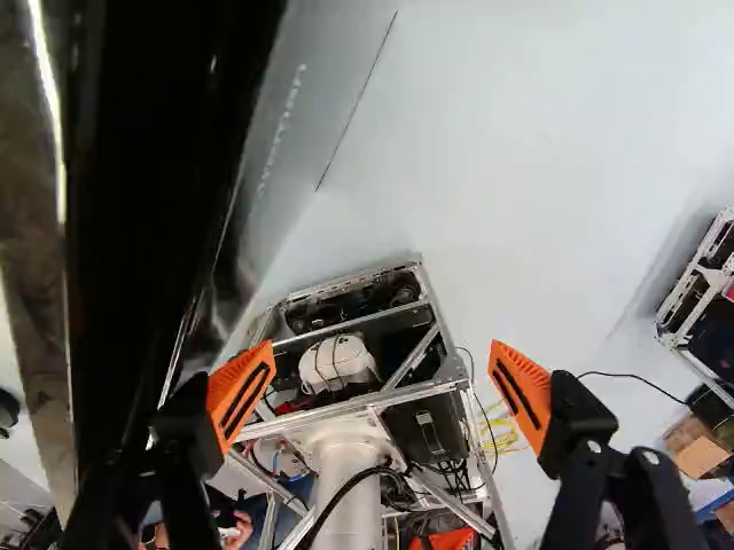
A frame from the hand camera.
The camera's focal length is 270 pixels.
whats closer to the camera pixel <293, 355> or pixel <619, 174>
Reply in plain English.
Going with pixel <293, 355>.
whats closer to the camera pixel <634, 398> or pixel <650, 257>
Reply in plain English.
Going with pixel <650, 257>.
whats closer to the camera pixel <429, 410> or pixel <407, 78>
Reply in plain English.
Going with pixel <429, 410>.
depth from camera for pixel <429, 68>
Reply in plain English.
I'd say 67.4 centimeters.
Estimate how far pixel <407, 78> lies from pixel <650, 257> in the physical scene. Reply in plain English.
About 110.5 centimeters apart.
